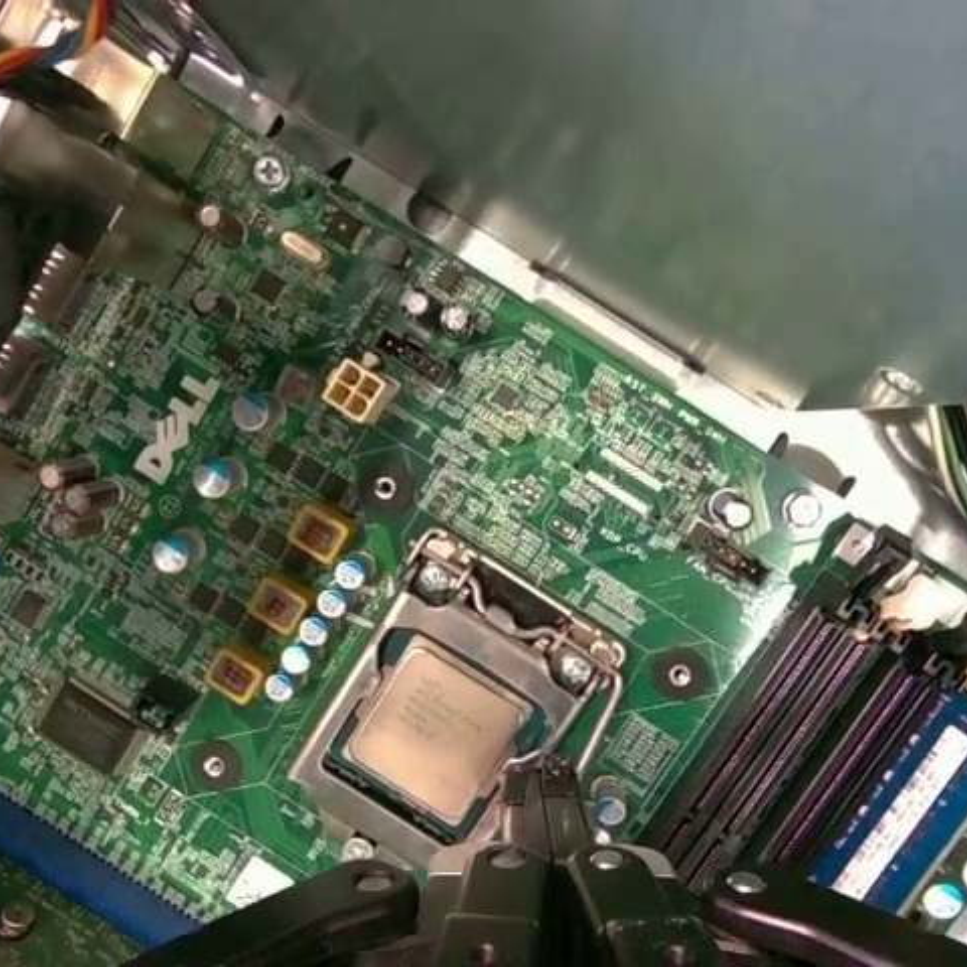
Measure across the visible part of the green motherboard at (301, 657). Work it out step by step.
Physical span ≈ 15.9 cm
Edges: (157, 895), (519, 301)
Apparent span = sqrt((519 - 157)^2 + (895 - 301)^2) = 696 px
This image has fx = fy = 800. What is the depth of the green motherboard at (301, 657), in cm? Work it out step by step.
Distance = focal length * physical span / apparent span = 800 * 15.9 / 696 = 18.3 cm
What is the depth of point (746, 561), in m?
0.162
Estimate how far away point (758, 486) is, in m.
0.169
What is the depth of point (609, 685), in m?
0.173
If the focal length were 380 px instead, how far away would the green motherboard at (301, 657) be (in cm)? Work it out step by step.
Distance = focal length * physical span / apparent span = 380 * 15.9 / 696 = 8.7 cm
